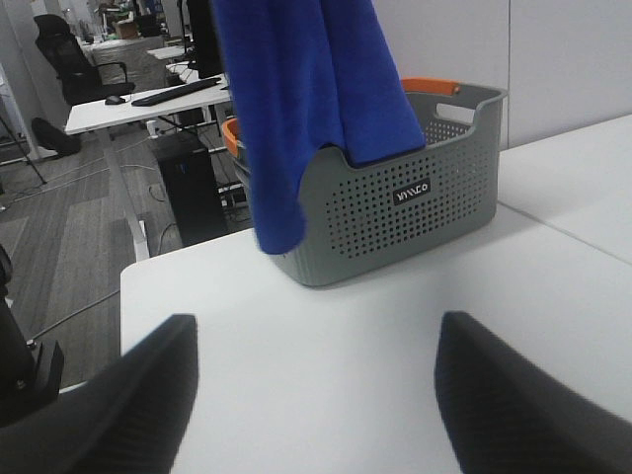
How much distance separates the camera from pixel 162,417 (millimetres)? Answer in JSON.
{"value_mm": 96}

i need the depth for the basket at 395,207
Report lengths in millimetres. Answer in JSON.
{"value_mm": 584}

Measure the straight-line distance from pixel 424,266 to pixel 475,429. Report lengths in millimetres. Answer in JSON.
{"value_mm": 535}

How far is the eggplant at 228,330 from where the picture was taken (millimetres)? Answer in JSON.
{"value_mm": null}

